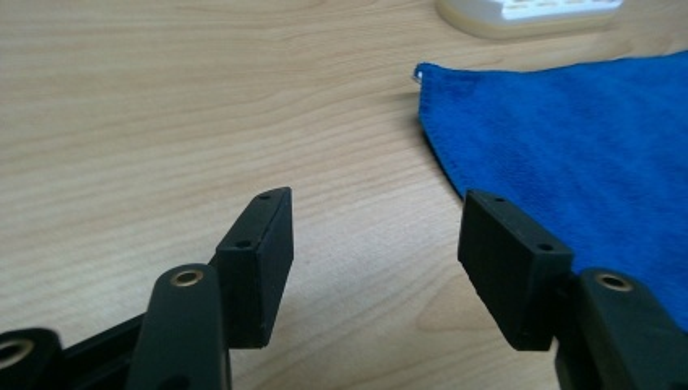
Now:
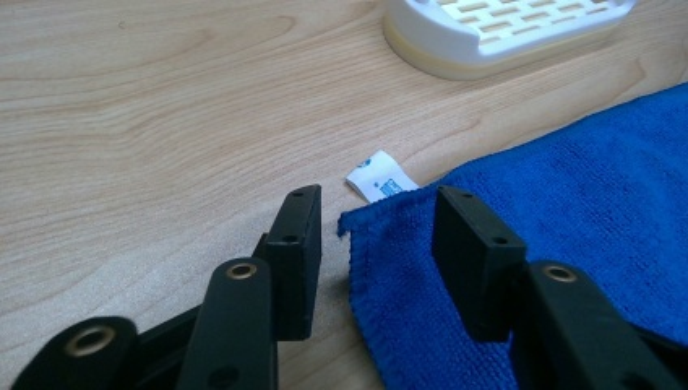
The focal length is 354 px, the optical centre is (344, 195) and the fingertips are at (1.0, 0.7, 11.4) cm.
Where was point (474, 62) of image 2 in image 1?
[499, 24]
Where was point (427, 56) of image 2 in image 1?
[465, 17]
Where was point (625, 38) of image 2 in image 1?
[619, 28]
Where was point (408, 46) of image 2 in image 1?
[451, 11]
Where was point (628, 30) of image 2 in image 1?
[622, 23]
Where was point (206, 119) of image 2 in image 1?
[326, 40]
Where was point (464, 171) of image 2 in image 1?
[489, 75]
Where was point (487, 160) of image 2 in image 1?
[505, 74]
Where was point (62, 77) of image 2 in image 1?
[242, 13]
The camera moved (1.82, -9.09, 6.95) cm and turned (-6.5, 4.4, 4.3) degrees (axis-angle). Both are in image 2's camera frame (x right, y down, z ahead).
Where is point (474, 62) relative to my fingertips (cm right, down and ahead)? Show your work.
In image 1: (499, 24)
Lens distortion: small
Corrected for the turn = (499, 24) rotated by (6.5, -4.4, -4.3) degrees = (461, -33)
Parallax in y = -33 − 62 = -95 px
Pixels from centre = -33 − 195 = -228 px
Depth = (focal length × move down − pixels from centre × move ahead) / parallax = (354 × (-9.09) − (-228) × 6.95) / (-95) = (-3217.86 − (-1584.6)) / (-95) = -1633.26 / (-95) = 17.2 cm
Right of the camera = (x − centre x) × depth / focal length = (474 − 344) × 17.2 / 354 = 6.3 cm
Down from the camera = (y − centre y) × depth / focal length = (62 − 195) × 17.2 / 354 = -6.5 cm
Offset = (right, down, depth) − fingertips = (6.3, -6.5, 17.2) − (1.0, 0.7, 11.4) = (5.3, -7.2, 5.8) cm
Is that point where the fingertips would close? no
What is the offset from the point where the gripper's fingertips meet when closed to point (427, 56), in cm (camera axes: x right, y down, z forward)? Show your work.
In image 1: (465, 17)
Lens distortion: small
Corrected for the turn = (465, 17) rotated by (6.5, -4.4, -4.3) degrees = (427, -40)
Parallax in y = -40 − 56 = -96 px
Pixels from centre = -40 − 195 = -235 px
Depth = (focal length × move down − pixels from centre × move ahead) / parallax = (354 × (-9.09) − (-235) × 6.95) / (-96) = (-3217.86 − (-1633.25)) / (-96) = -1584.61 / (-96) = 16.5 cm
Right of the camera = (x − centre x) × depth / focal length = (427 − 344) × 16.5 / 354 = 3.9 cm
Down from the camera = (y − centre y) × depth / focal length = (56 − 195) × 16.5 / 354 = -6.5 cm
Offset = (right, down, depth) − fingertips = (3.9, -6.5, 16.5) − (1.0, 0.7, 11.4) = (2.9, -7.2, 5.1) cm
Is that point where the fingertips would close? no
